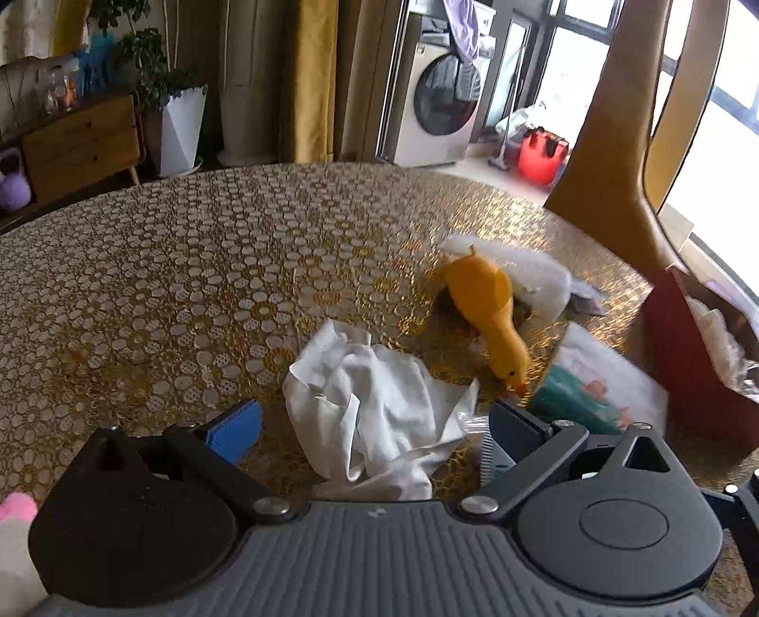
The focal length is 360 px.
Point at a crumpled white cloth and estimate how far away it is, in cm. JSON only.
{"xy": [375, 404], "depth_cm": 18.1}
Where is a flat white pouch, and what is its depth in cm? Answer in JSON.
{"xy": [536, 275], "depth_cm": 27.6}
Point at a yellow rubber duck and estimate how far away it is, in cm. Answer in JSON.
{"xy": [489, 304], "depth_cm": 23.5}
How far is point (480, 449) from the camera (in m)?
0.194
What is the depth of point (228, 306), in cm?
24.3
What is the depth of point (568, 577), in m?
0.037
